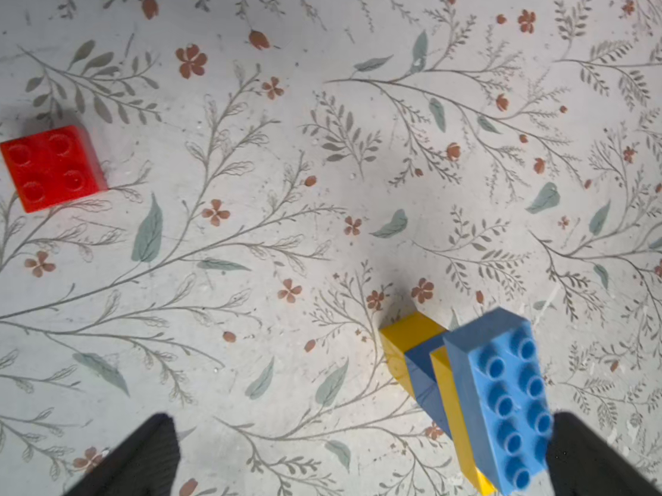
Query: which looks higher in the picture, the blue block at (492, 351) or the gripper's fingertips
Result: the blue block at (492, 351)
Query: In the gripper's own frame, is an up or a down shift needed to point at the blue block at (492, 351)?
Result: down
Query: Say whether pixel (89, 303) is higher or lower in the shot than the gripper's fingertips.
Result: higher
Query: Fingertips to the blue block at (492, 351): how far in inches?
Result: 3.3 inches
